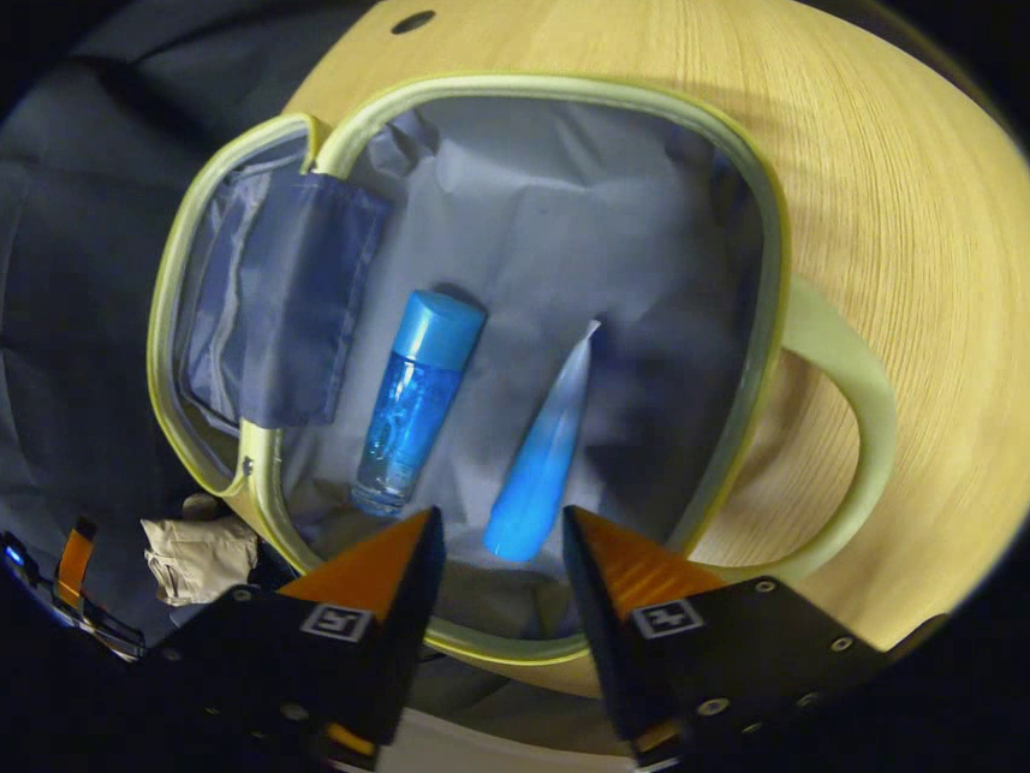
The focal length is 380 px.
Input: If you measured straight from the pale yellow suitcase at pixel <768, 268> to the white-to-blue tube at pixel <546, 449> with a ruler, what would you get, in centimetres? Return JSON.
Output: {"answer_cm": 11.5}
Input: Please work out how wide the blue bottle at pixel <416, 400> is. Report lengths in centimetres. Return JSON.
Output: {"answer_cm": 3.5}
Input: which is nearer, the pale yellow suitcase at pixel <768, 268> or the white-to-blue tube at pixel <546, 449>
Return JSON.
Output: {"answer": "pale yellow suitcase"}
